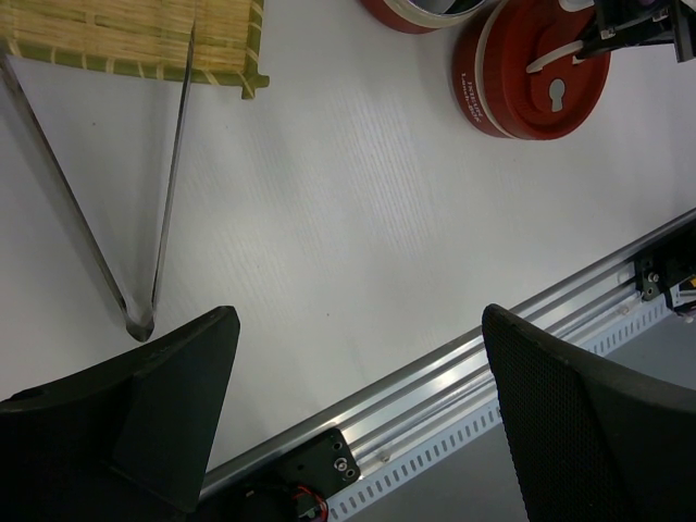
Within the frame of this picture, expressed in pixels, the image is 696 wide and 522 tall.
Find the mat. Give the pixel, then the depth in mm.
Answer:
(109,33), 268 mm

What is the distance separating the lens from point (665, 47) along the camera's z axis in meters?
0.446

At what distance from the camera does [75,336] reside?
31.5 centimetres

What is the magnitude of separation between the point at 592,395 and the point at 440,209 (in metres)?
0.333

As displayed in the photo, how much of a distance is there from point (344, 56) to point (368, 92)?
34 millimetres

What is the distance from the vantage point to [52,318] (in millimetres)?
306

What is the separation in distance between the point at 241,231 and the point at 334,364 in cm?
15.6

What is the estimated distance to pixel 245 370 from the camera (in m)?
0.373

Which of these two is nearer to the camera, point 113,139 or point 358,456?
point 113,139

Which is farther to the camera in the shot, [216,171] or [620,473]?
[216,171]

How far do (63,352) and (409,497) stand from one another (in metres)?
0.387

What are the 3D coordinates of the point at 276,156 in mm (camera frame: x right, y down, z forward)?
(-60, -83, 333)

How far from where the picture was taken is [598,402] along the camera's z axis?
0.249 feet

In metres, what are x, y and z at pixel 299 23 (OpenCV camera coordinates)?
(-0.040, -0.177, 0.313)

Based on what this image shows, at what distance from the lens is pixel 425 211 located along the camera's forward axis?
39.5 centimetres

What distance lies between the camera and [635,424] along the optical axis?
6.6 cm

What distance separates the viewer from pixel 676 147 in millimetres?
495

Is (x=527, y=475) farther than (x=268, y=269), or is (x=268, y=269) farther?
(x=268, y=269)
